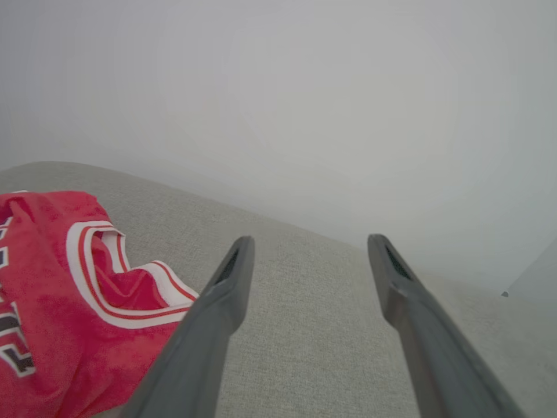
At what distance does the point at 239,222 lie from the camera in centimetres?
42.2

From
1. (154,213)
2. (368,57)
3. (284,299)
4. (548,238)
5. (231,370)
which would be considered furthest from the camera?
(548,238)

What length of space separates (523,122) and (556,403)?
18.86 inches

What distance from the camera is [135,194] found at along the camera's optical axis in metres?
0.41

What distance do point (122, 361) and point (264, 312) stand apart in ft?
0.41

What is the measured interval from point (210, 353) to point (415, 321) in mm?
51

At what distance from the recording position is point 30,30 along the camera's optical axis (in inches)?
19.42

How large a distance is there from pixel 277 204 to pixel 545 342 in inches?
20.45

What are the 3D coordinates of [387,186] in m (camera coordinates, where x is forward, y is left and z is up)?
(0.579, -0.228, 0.046)

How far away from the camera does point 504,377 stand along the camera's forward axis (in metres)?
0.30

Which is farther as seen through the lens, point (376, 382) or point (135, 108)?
point (135, 108)

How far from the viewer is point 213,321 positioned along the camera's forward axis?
78 millimetres

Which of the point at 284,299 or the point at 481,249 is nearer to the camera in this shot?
the point at 284,299

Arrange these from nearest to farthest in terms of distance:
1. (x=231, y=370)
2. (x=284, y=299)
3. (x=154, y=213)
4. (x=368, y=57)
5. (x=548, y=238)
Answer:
(x=231, y=370) < (x=284, y=299) < (x=154, y=213) < (x=368, y=57) < (x=548, y=238)

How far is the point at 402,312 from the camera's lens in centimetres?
7.3

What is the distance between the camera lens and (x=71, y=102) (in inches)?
21.44

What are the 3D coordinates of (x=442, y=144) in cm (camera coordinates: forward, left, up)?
(53.0, -32.4, 12.8)

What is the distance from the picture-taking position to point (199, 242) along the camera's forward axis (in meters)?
0.35

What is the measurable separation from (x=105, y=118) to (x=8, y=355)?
49.6 centimetres

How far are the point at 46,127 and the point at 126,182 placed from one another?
0.29 meters

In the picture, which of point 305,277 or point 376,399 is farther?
point 305,277

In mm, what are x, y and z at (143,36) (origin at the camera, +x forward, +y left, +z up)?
(481, 220, 283)

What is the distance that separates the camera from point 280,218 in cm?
62.5
